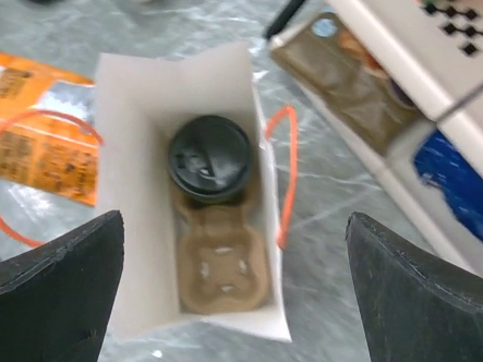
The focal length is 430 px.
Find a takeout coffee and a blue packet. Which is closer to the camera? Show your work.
Takeout coffee: pixel (210, 159), depth ~ 43.8 cm
Blue packet: pixel (461, 181), depth ~ 49.6 cm
Comparison: 43.8 < 49.6
Closer: takeout coffee
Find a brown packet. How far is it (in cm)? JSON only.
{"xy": [341, 72], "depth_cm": 53.1}
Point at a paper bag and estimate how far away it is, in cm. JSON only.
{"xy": [140, 236], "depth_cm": 37.1}
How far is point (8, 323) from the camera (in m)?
0.078
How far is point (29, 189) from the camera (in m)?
0.569
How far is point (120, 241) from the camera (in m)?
0.145
